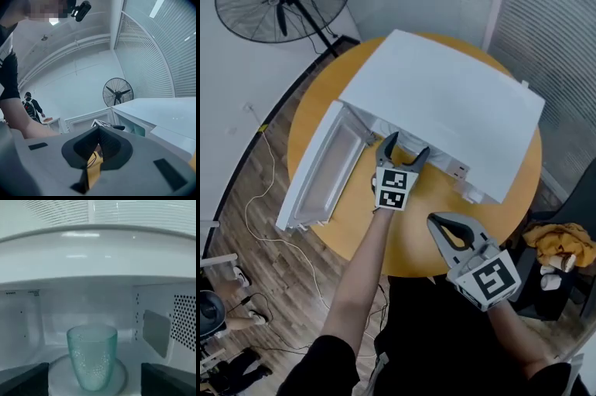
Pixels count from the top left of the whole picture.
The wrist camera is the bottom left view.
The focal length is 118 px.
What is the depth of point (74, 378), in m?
0.210
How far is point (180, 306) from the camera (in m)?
0.139
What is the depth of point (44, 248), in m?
0.065
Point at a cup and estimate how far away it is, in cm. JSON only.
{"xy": [92, 358], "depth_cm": 15.5}
